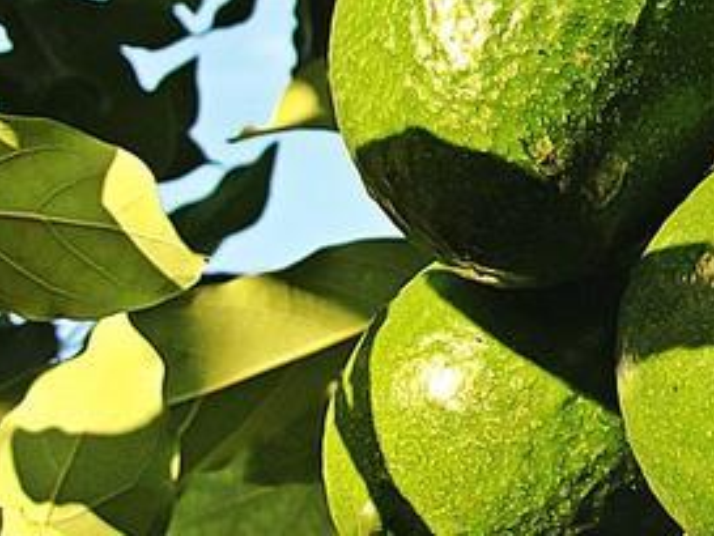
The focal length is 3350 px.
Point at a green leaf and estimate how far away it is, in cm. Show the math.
Position in the image: (273, 317)
Opposite edges: (163, 356), (425, 260)
Size in the image = √((425 - 163)² + (356 - 260)²) = 279 px
Physical size ≈ 5.9 cm
Depth = focal length × physical size / size in the image = 3350 × 5.9 / 279 = 70.8 cm
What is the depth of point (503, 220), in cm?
59.9
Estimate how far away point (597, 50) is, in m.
0.601
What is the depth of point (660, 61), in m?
0.604
